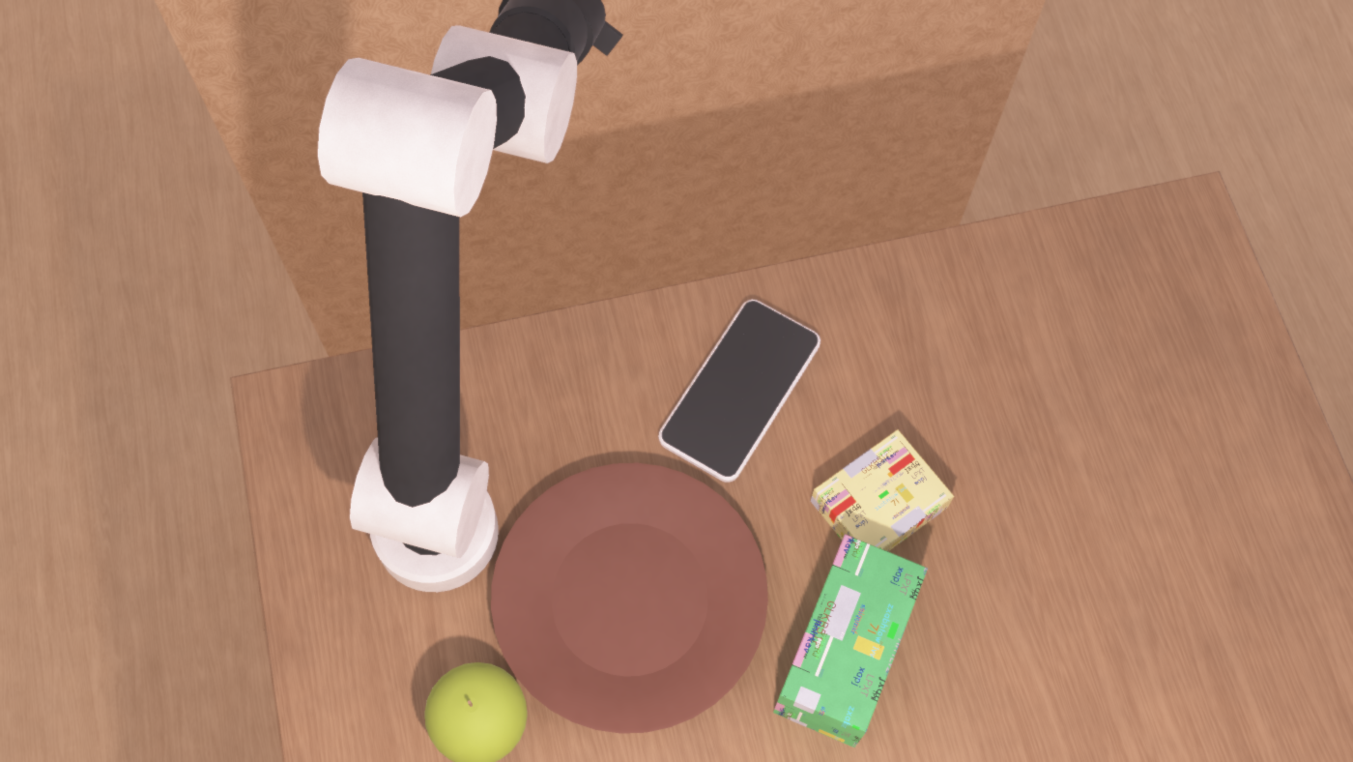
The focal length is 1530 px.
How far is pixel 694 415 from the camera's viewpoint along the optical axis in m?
1.23

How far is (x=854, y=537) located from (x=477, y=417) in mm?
316

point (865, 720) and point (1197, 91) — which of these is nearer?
point (865, 720)

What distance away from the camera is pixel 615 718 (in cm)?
112.5

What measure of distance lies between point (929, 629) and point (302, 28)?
781mm

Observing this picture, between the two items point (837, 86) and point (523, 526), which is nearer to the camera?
point (523, 526)

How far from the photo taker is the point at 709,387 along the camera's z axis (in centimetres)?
123.6

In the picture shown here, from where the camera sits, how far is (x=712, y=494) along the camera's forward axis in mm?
1190

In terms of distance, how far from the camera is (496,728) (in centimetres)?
107.6

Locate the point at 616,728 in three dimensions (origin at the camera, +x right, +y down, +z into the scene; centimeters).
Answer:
(-4.4, 25.4, 111.9)

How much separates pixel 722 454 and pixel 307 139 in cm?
62.6

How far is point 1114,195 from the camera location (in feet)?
4.33

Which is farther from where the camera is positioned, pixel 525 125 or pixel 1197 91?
pixel 1197 91

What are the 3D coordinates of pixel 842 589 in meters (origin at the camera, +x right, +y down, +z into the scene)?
(0.120, 0.151, 1.111)

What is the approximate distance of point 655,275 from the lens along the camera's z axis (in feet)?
6.71

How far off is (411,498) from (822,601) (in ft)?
1.00

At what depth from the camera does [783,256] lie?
2.08m
